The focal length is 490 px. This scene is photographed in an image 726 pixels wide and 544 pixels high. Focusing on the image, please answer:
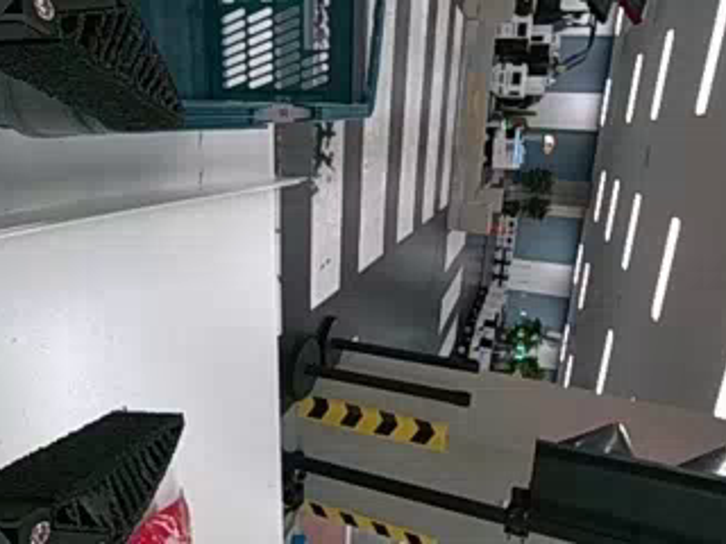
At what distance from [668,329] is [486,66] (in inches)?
169.60

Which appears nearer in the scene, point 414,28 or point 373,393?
point 373,393

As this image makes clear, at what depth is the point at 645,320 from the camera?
6.350m

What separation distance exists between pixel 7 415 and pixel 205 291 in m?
0.207

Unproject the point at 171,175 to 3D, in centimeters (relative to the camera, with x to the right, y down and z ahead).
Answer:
(-17.2, -8.7, 44.1)

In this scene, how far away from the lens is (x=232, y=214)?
0.524 meters

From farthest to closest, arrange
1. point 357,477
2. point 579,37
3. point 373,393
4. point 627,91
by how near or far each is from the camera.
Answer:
point 579,37 → point 627,91 → point 373,393 → point 357,477

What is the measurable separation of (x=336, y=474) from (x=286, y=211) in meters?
1.148

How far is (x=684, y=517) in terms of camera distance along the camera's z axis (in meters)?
1.443

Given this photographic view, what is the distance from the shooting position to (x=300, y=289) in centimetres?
250.6

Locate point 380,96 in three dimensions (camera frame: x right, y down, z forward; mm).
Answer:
(114, -1173, 3264)

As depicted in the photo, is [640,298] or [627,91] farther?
[627,91]

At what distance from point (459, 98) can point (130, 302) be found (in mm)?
6356

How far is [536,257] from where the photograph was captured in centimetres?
1345.4

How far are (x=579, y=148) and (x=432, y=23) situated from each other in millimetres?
9697

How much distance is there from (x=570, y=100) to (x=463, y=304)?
21.764 ft

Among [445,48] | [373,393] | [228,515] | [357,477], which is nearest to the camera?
[228,515]

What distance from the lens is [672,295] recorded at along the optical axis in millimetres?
5413

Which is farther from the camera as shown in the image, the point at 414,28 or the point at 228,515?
the point at 414,28

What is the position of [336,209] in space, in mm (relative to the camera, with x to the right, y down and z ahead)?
(-149, -358, 2822)

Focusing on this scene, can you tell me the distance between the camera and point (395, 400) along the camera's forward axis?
8.815 ft

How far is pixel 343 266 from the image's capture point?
306.2 centimetres

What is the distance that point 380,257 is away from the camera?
379.5 cm
